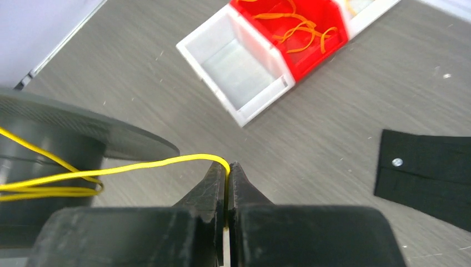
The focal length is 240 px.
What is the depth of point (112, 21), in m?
0.582
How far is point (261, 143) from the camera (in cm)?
42.8
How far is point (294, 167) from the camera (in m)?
0.407
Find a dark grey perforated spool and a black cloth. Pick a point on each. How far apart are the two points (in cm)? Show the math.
Dark grey perforated spool: pixel (79, 134), depth ≈ 15.3 cm
Black cloth: pixel (426, 184), depth ≈ 35.4 cm
Offset in the image plane ≈ 39.4 cm
Depth offset = 35.4 − 15.3 = 20.1 cm
Straight-line distance = √(offset in the image plane² + depth offset²) = √(39.4² + 20.1²) = 44.2 cm
